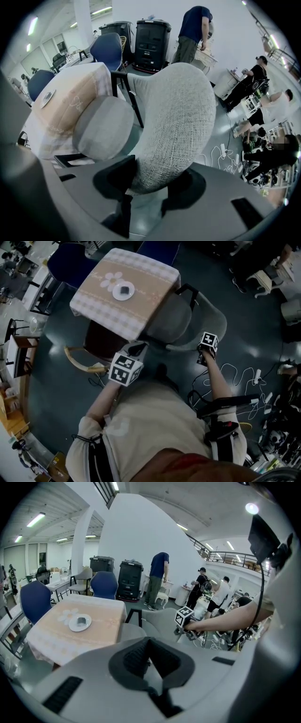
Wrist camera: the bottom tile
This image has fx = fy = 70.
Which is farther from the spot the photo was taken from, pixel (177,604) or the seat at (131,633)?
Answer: Of pixel (177,604) and the seat at (131,633), the more remote from the camera is pixel (177,604).
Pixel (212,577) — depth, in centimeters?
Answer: Seen from the camera, pixel (212,577) lies at a depth of 384.6 centimeters.
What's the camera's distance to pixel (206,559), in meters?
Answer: In camera coordinates, pixel (206,559) has a depth of 3.668 meters.
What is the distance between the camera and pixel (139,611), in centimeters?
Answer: The range from the camera to pixel (139,611) is 70.8 centimeters.
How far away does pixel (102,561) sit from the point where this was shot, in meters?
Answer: The camera sees pixel (102,561) at a depth of 1.387 meters.
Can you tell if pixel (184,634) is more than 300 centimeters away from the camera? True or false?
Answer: false
